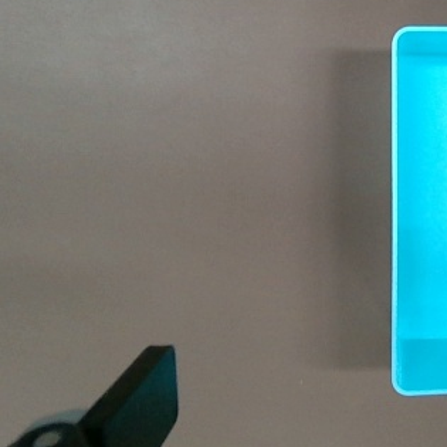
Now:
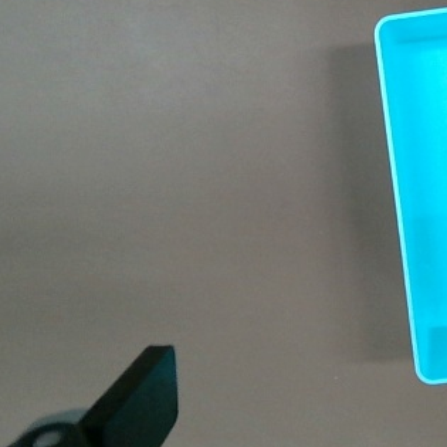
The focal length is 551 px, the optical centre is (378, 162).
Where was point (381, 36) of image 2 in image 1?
[397, 46]
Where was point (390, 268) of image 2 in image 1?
[369, 276]
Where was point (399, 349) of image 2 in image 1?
[367, 358]
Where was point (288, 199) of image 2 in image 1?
[274, 196]
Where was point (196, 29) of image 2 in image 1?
[201, 12]
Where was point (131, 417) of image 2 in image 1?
on the gripper
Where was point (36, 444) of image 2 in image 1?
on the gripper
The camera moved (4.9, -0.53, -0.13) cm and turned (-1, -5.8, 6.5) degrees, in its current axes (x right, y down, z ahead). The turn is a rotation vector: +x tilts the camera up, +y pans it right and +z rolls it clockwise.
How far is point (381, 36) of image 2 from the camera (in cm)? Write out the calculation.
Match in image 1: (397, 46)
Lens distortion: small
Corrected for the turn = (397, 46) rotated by (1, 5.8, -6.5) degrees = (439, 30)
Parallax in x = 439 - 381 = 58 px
Pixels from centre = 439 - 378 = 61 px
Depth = (focal length · move right - pixels from centre · move ahead) / parallax = (551 · 4.9 - 61 · (-0.13)) / 58 = (2699.9 - (-7.93)) / 58 = 2707.83 / 58 = 46.7 cm
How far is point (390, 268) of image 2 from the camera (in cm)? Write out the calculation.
Match in image 1: (369, 276)
Lens distortion: small
Corrected for the turn = (369, 276) rotated by (1, 5.8, -6.5) degrees = (437, 264)
Parallax in x = 437 - 390 = 47 px
Pixels from centre = 437 - 378 = 59 px
Depth = (focal length · move right - pixels from centre · move ahead) / parallax = (551 · 4.9 - 59 · (-0.13)) / 47 = (2699.9 - (-7.67)) / 47 = 2707.57 / 47 = 57.6 cm
